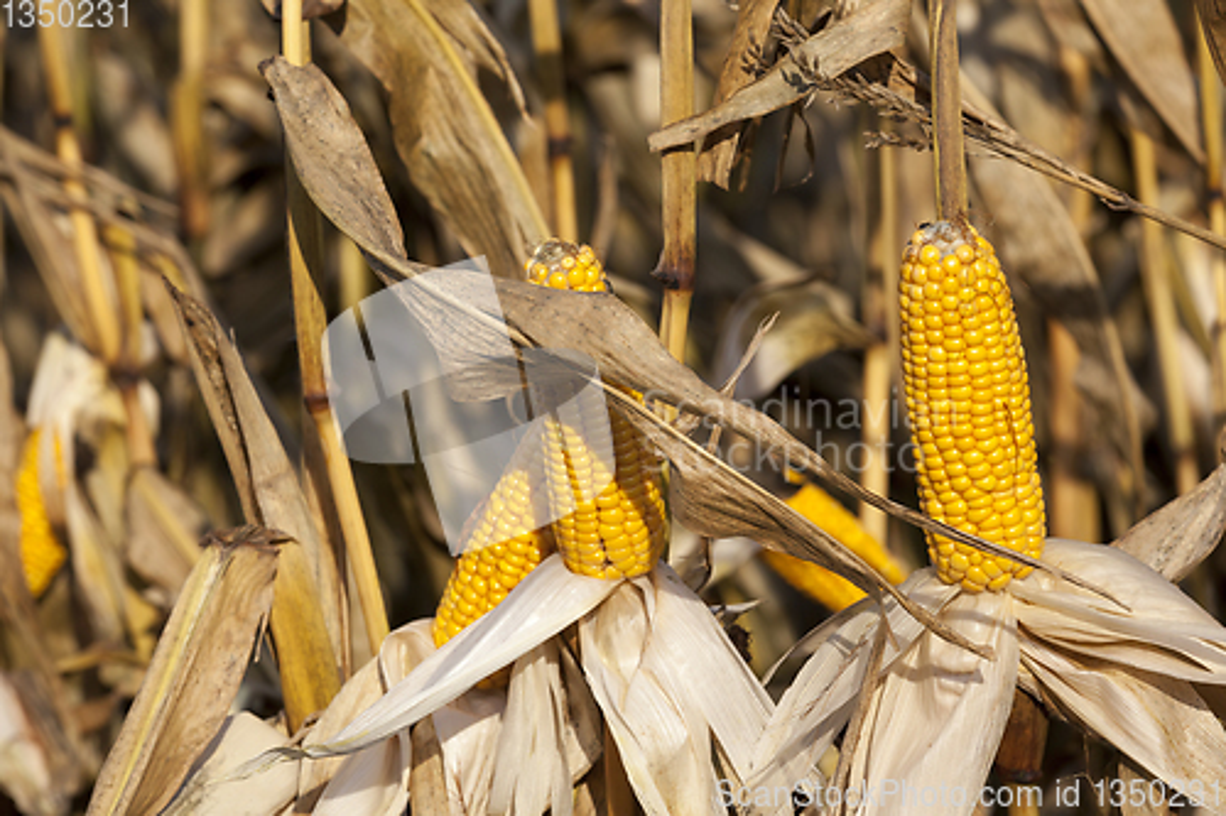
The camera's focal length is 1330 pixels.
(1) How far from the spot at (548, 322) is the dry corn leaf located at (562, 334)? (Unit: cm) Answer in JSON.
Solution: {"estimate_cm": 0.9}
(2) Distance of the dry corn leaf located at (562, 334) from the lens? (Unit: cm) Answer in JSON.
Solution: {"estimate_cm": 61.6}
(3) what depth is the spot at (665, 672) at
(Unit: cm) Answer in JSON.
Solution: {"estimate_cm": 68.5}
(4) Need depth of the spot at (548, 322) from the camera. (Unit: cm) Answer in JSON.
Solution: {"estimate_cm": 61.9}
